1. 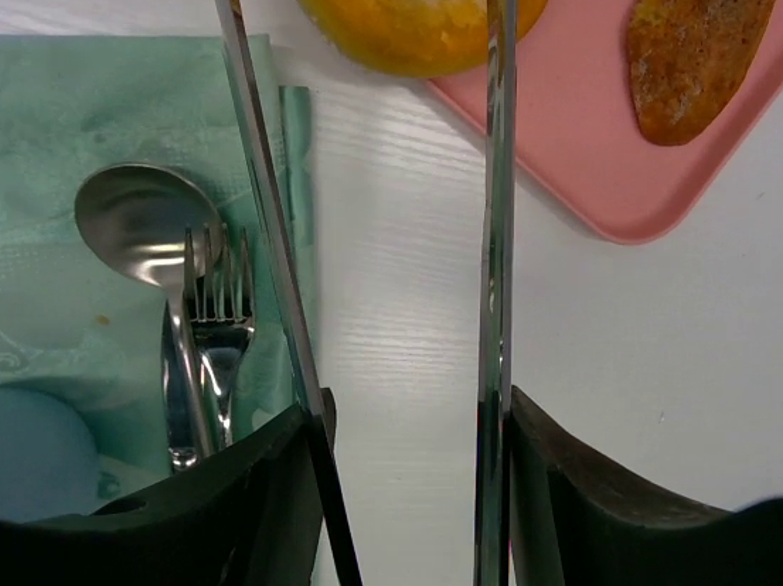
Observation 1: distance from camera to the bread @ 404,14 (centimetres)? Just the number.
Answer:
17.0
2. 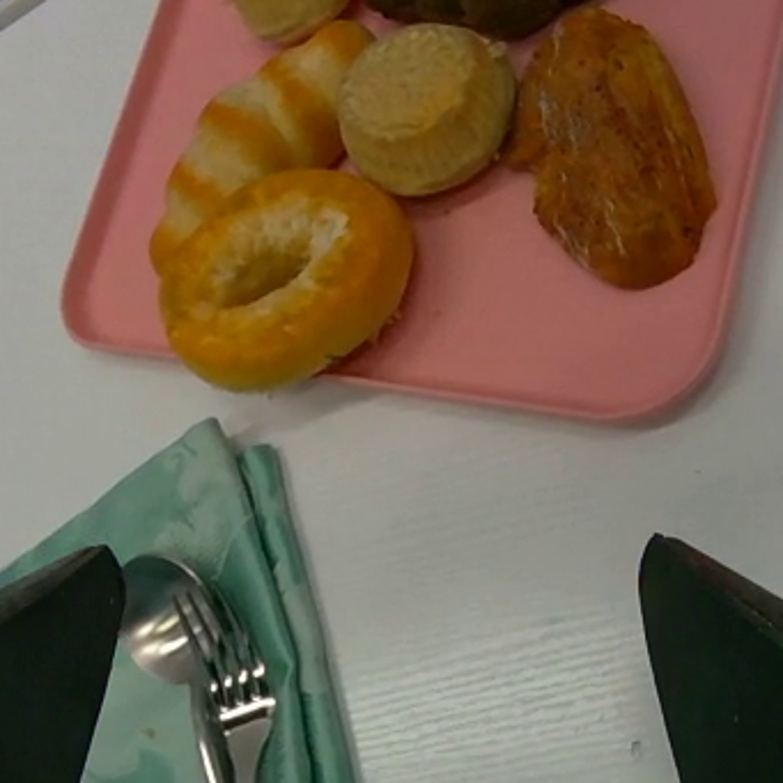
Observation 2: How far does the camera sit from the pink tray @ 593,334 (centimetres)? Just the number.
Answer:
30.7
